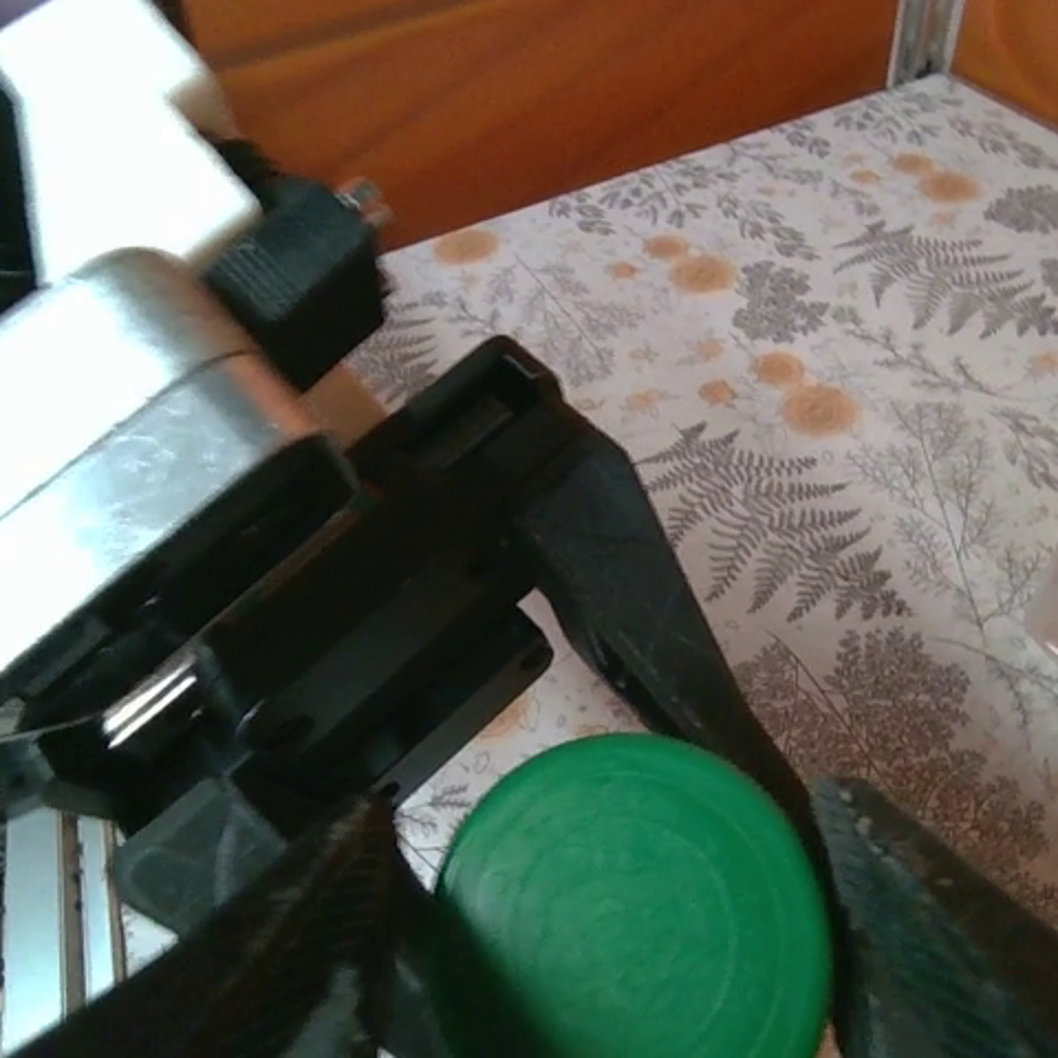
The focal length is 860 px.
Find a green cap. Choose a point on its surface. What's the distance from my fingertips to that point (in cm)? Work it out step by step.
Where the fingertips would meet: pixel (607, 824), depth ≈ 9.6 cm
Green cap: pixel (627, 898), depth ≈ 8.1 cm
Ahead = object depth − fingertip depth = 8.1 − 9.6 = -1.5 cm
Right of the fingertips ≈ 0.2 cm
Down from the fingertips ≈ 0.2 cm
Total distance = √(ahead² + right² + down²) = √((-1.5)² + 0.2² + 0.2²) = 1.5 cm
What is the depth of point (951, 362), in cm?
48.3
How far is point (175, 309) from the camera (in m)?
0.072
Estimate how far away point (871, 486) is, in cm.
43.0
